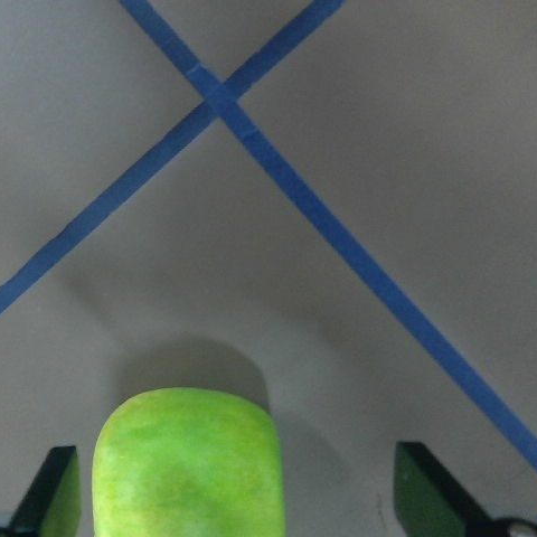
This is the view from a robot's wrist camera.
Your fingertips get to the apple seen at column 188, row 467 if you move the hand 1.4 centimeters to the left, 2.0 centimeters down and 3.3 centimeters forward.
